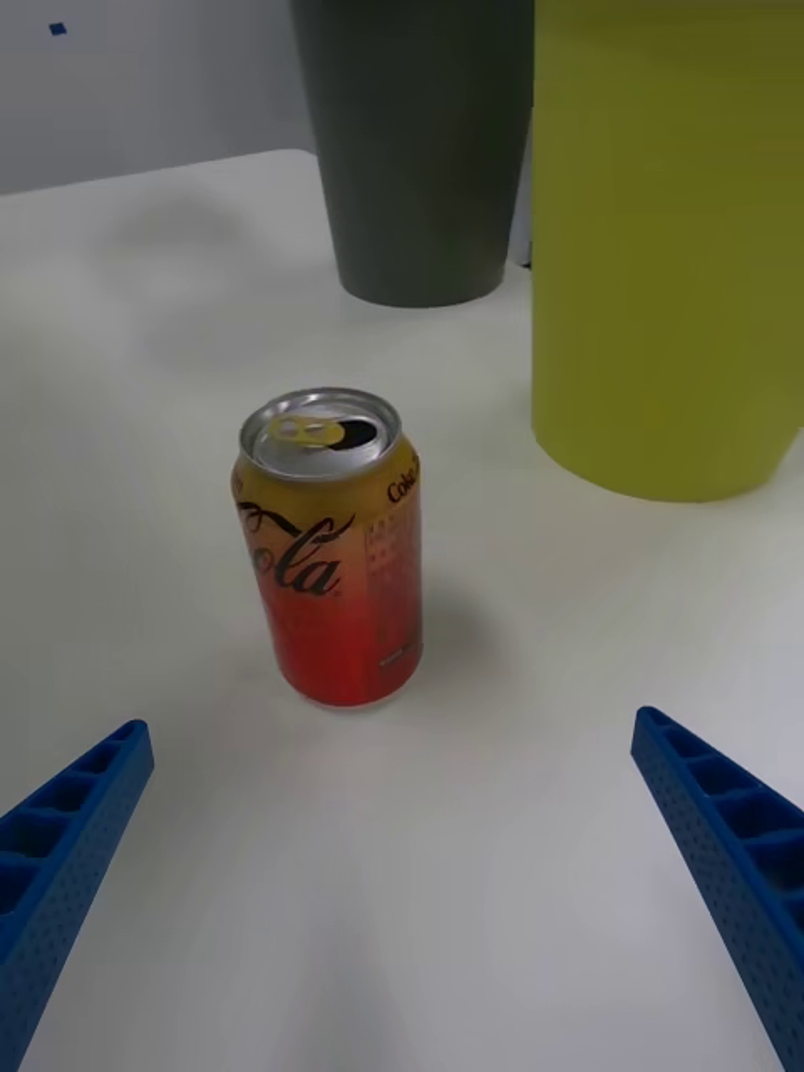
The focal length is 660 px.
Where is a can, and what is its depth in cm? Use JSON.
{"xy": [334, 570], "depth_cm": 22.5}
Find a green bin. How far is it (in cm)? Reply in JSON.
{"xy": [669, 252], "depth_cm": 28.9}
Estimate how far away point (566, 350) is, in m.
0.370
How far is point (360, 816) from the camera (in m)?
0.251
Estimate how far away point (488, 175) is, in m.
0.520
